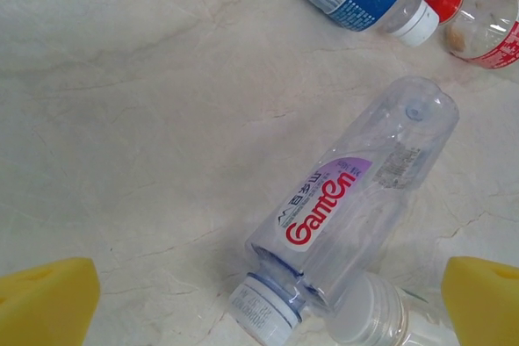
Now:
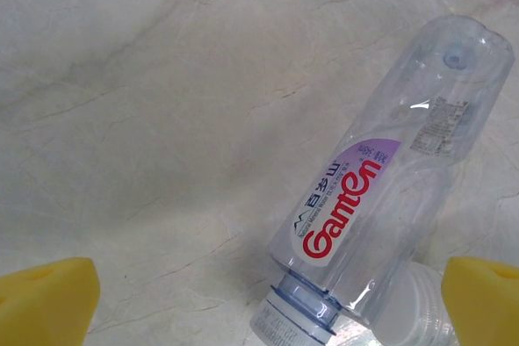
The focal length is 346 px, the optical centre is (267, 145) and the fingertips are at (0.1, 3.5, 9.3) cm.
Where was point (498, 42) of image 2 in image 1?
[448, 103]
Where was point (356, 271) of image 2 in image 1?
[329, 262]
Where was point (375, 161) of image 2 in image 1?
[351, 174]
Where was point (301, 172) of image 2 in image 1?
[280, 183]
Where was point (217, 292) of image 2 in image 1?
[192, 279]
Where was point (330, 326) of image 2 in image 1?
[299, 311]
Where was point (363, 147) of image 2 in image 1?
[341, 163]
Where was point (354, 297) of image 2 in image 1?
[325, 283]
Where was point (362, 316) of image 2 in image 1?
[329, 304]
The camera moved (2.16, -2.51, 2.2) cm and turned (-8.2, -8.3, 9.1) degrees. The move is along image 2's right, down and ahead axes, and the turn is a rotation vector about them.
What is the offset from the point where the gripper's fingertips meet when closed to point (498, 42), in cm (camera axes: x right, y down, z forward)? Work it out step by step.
In image 1: (448, 103)
Lens distortion: small
Corrected for the turn = (448, 103) rotated by (8.2, 8.3, -9.1) degrees = (511, 8)
Disparity in y = 8 − 42 = -34 px
Pixels from centre = 8 − 145 = -137 px
Depth = (focal length × move down − pixels from centre × move ahead) ÷ disparity = (346 × (-2.51) − (-137) × 2.2) ÷ (-34) = (-868.46 − (-301.4)) ÷ (-34) = -567.06 ÷ (-34) = 16.7 cm
Right of the camera ≈ 11.3 cm
Down from the camera ≈ -5.0 cm
Offset = (right, down, depth) − fingertips = (11.3, -5.0, 16.7) − (0.1, 3.5, 9.3) = (11.2, -8.5, 7.4) cm
Between the fingers? no
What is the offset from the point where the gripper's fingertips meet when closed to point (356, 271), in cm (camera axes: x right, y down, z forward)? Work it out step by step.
In image 1: (329, 262)
Lens distortion: small
Corrected for the turn = (329, 262) rotated by (8.2, 8.3, -9.1) degrees = (393, 198)
Disparity in y = 198 − 271 = -73 px
Pixels from centre = 198 − 145 = 53 px
Depth = (focal length × move down − pixels from centre × move ahead) ÷ disparity = (346 × (-2.51) − 53 × 2.2) ÷ (-73) = (-868.46 − 116.6) ÷ (-73) = -985.06 ÷ (-73) = 13.5 cm
Right of the camera = (x − centre x) × depth ÷ focal length = (356 − 267) × 13.5 ÷ 346 = 3.5 cm
Down from the camera = (y − centre y) × depth ÷ focal length = (271 − 145) × 13.5 ÷ 346 = 4.9 cm
Offset = (right, down, depth) − fingertips = (3.5, 4.9, 13.5) − (0.1, 3.5, 9.3) = (3.4, 1.4, 4.2) cm
Between the fingers? no
